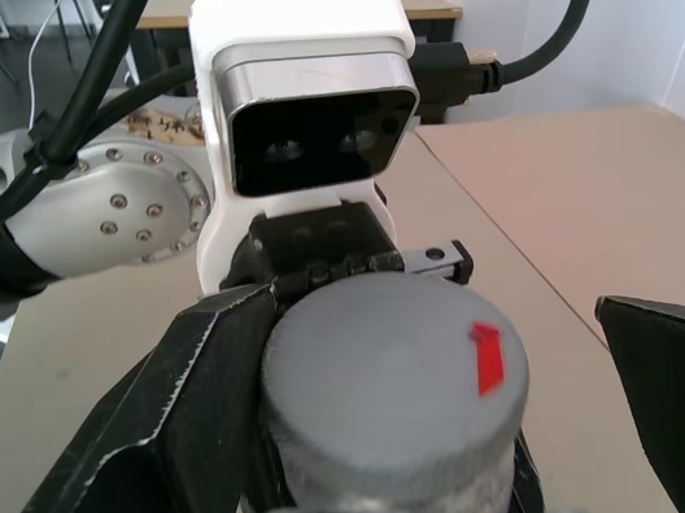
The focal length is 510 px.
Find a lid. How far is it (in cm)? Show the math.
Position in the image: (391, 368)
Edge pixels: (262, 386), (526, 386)
Apparent size = 526 − 262 = 264 px
True size ≈ 4.2 cm
Distance from the camera = focal length × true size ÷ apparent size = 510 × 4.2 ÷ 264 = 8.1 cm
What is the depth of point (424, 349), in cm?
8.8
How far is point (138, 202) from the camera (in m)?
0.182
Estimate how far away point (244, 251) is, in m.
0.140
